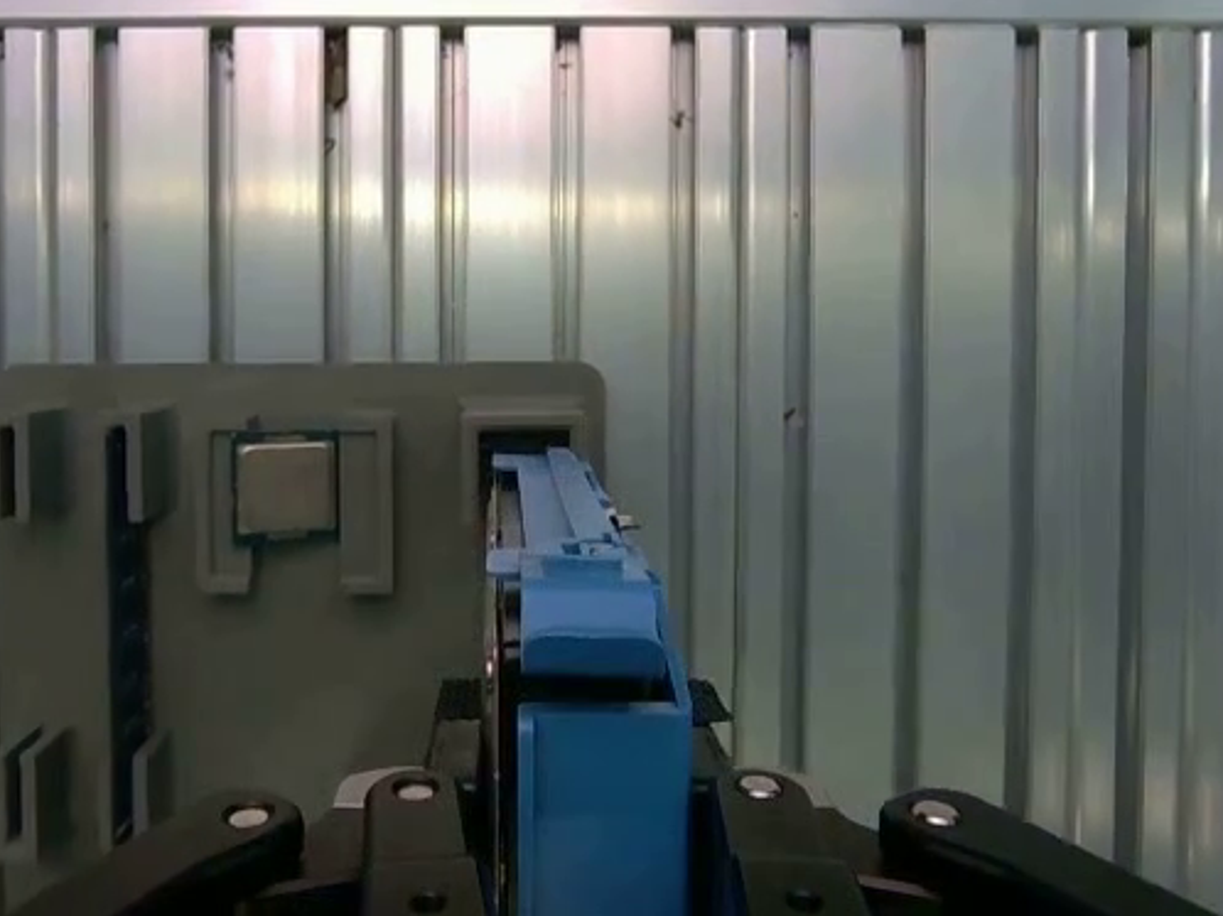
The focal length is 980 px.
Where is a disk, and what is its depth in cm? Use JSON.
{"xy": [580, 605], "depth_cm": 12.4}
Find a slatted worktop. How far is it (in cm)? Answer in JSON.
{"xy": [956, 359], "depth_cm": 33.7}
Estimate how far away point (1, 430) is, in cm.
30.8
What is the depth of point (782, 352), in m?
0.34
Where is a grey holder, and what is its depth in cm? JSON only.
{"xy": [69, 679], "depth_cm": 33.2}
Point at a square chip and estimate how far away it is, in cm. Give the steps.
Location: (288, 489)
Edges: (236, 488), (335, 488)
Apparent span = 335 - 236 = 99 px
True span ≈ 3.2 cm
Distance = focal length · true span / apparent span = 980 · 3.2 / 99 = 31.7 cm
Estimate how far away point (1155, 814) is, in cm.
33.9
